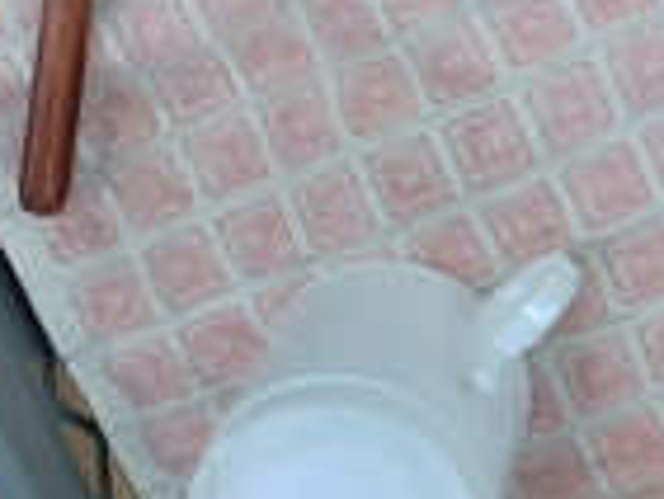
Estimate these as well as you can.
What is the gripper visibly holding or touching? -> Nothing that can be seen
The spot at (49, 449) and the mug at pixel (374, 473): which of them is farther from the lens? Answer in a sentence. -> Between the spot at (49, 449) and the mug at pixel (374, 473), the one lying at greater depth is the spot at (49, 449).
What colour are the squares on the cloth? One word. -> Pink
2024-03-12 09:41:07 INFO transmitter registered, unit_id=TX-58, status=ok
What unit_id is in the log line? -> The unit_id is TX-58.
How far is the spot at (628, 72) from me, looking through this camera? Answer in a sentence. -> The range from the camera to the spot at (628, 72) is 0.346 m.
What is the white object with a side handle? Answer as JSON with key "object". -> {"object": "mug"}
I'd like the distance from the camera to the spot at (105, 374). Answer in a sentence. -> In camera coordinates, the spot at (105, 374) has a depth of 0.388 m.
